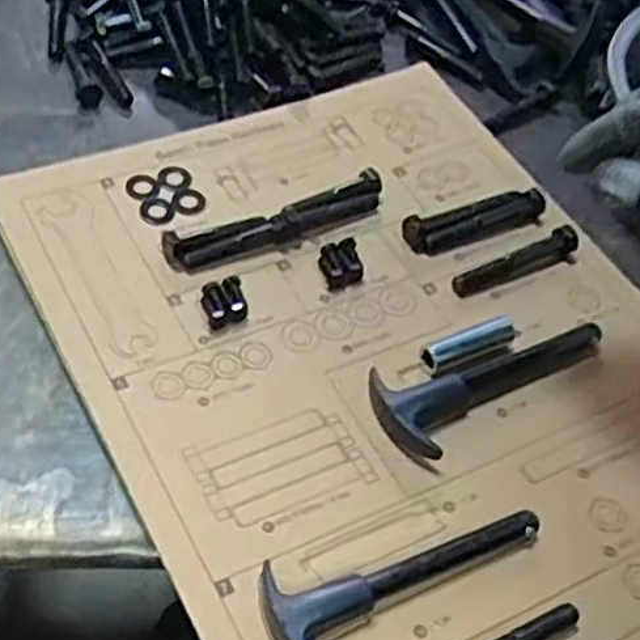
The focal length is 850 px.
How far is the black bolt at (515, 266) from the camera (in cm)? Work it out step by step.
Endpoints: (456, 295), (578, 236)
Physical size ≈ 7.4 cm
Apparent size = √((578 - 456)² + (295 - 236)²) = 136 px
Distance = focal length × physical size / apparent size = 850 × 7.4 / 136 = 46.2 cm
